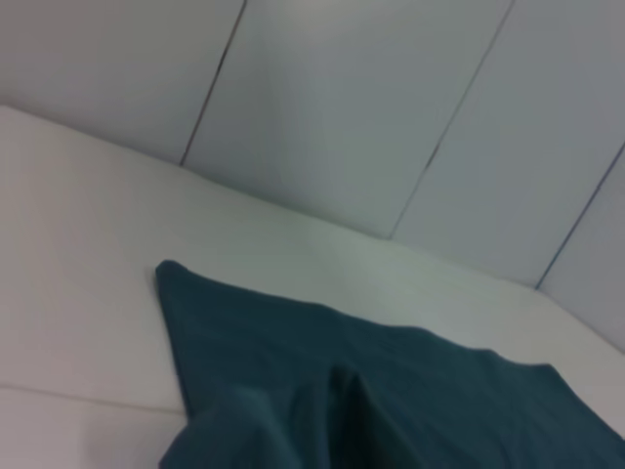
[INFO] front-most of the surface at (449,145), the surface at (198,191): The surface at (198,191).
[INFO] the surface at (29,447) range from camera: 30.2 centimeters.
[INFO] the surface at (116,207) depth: 65.1 centimeters.
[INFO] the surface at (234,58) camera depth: 87.4 centimeters.
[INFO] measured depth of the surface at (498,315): 93.7 centimeters.
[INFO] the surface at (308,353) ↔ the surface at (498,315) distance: 51.1 centimeters.
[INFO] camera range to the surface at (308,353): 52.3 centimeters.
